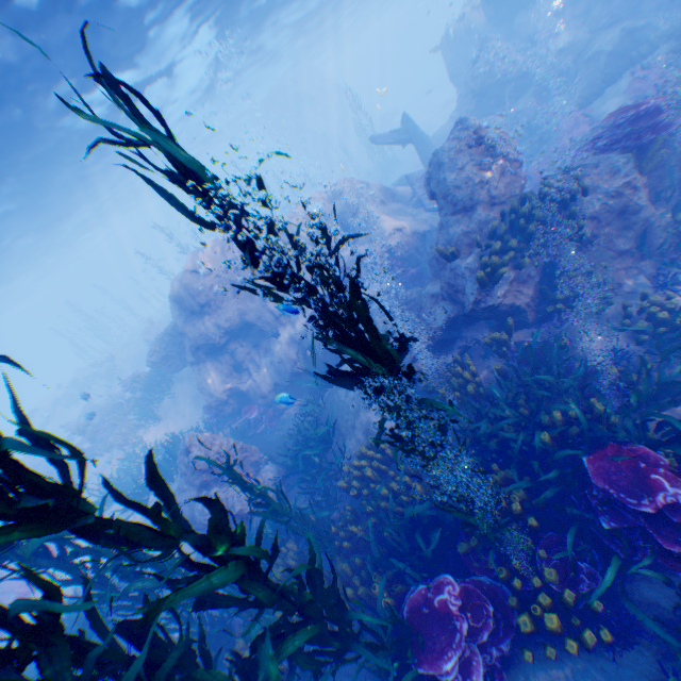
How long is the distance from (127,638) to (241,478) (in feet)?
8.88

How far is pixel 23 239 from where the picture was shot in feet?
88.2

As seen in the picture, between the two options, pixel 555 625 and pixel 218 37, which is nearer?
pixel 555 625

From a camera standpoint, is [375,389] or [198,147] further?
[198,147]

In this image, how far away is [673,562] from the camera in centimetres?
399

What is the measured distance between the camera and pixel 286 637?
3248mm

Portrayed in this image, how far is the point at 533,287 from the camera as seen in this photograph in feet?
25.2

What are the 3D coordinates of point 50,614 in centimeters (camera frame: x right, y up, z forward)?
(-182, -172, 214)

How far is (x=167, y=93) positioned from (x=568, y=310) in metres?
24.6

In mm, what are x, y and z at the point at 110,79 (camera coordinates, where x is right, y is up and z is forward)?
(-1346, 1526, 1989)

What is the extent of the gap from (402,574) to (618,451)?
3850mm

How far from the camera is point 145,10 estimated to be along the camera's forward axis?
12.1 m

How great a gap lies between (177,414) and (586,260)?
59.4ft

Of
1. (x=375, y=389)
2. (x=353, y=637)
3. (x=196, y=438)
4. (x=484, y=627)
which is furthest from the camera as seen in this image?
(x=196, y=438)

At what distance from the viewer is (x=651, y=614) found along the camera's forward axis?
4234 millimetres

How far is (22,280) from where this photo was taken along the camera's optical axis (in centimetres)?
4169

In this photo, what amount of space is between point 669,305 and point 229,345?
1328 centimetres

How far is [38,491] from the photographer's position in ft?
6.82

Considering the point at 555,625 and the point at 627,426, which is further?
the point at 627,426

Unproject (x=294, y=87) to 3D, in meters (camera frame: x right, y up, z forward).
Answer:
(-5.89, 32.15, 43.31)

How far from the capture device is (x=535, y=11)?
18.0 metres

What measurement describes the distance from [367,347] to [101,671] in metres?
3.13

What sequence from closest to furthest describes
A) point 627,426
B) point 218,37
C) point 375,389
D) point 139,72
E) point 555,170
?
point 375,389, point 627,426, point 555,170, point 139,72, point 218,37
